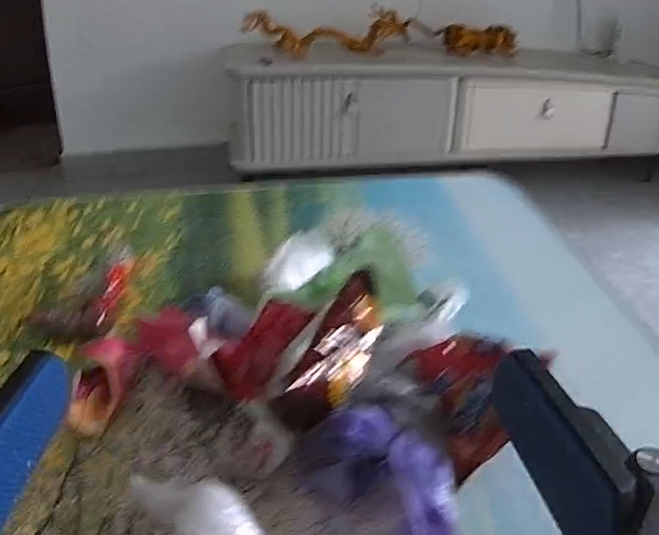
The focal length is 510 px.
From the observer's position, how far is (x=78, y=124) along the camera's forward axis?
1.500m

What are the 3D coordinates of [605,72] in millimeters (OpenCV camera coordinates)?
(963, -627, 1460)

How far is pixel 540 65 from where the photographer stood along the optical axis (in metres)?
1.421

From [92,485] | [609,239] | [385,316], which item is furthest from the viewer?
[609,239]

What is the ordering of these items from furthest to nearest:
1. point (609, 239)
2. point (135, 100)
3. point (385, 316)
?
point (135, 100)
point (609, 239)
point (385, 316)

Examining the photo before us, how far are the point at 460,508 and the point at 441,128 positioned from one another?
1306 millimetres

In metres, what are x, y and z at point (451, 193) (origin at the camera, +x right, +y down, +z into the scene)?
(0.130, -0.075, 0.521)

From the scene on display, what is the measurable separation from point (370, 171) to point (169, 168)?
655mm

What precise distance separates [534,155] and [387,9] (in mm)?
663

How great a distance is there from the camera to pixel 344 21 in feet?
4.690

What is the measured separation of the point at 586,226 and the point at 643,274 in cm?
26.1

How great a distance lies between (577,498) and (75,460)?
0.262 meters

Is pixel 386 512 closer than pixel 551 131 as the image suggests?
Yes

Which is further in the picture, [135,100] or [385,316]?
[135,100]

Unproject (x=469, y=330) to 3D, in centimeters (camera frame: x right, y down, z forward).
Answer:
(9.9, 4.6, 35.1)

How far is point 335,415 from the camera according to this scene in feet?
0.771

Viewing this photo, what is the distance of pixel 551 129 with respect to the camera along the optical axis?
1.478 m

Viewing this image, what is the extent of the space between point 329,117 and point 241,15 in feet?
1.437

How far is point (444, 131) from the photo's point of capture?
141.5 cm

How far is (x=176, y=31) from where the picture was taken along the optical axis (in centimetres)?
136.8

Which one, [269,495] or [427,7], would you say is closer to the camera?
[269,495]

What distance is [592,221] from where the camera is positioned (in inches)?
56.62

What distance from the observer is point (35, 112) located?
77.18 inches
